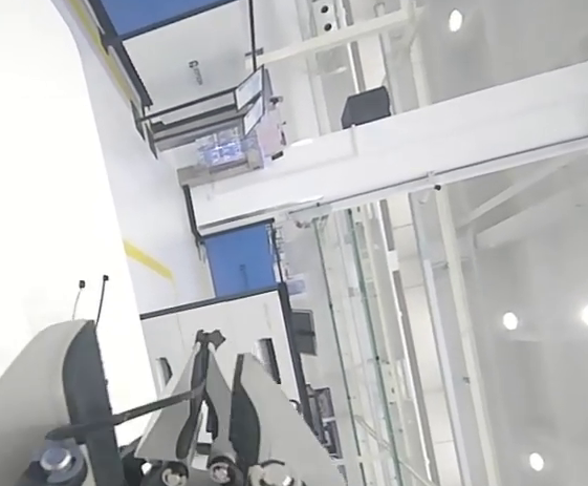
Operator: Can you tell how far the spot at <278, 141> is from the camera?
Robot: I'd say 3.68 m.
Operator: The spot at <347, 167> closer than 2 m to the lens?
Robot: No
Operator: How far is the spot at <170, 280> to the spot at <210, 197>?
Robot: Approximately 0.97 m.
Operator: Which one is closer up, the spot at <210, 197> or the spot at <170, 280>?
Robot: The closer one is the spot at <170, 280>.
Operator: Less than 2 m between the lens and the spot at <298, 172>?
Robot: No
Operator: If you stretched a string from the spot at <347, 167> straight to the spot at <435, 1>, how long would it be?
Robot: It comes to 2.06 m.
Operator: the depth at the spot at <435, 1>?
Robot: Estimated at 4.80 m.
